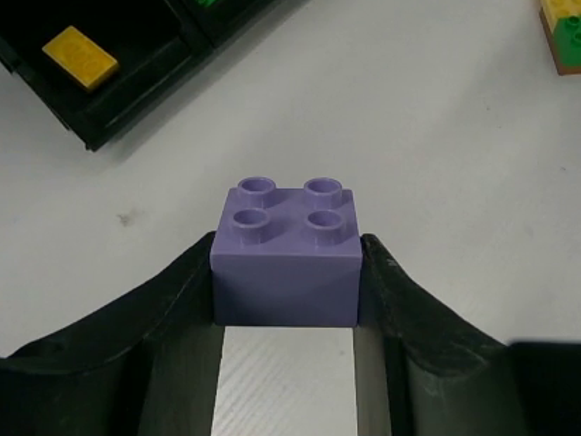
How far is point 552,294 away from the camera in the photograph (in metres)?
0.333

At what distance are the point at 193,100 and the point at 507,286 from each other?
0.877ft

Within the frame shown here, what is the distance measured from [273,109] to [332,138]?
0.054 metres

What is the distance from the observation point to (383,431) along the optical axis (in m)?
0.078

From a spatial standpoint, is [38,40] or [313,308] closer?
[313,308]

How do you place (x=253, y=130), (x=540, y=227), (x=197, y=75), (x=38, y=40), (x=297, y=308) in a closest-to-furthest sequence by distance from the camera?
(x=297, y=308), (x=540, y=227), (x=253, y=130), (x=197, y=75), (x=38, y=40)

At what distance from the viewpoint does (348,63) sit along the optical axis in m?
0.427

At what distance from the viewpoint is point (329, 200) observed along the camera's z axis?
0.129 meters

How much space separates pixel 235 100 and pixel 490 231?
8.37 inches

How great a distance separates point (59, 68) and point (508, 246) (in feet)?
1.189

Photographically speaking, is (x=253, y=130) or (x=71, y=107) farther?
(x=253, y=130)

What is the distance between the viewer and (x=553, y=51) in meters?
0.400

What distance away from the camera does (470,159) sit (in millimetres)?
378

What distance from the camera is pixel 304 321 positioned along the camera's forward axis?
0.118 m

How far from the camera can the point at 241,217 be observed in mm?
124

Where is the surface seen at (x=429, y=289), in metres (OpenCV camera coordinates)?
(0.087, 0.044, 0.345)

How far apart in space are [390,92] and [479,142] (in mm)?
77

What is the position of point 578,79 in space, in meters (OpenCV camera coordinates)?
(0.213, -0.102, 0.392)

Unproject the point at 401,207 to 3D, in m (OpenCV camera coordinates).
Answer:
(0.075, -0.007, 0.370)

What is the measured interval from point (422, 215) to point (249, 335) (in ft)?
0.449

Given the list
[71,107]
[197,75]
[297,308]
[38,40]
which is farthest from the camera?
[38,40]

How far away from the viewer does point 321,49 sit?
0.437 meters

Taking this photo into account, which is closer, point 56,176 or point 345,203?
point 345,203
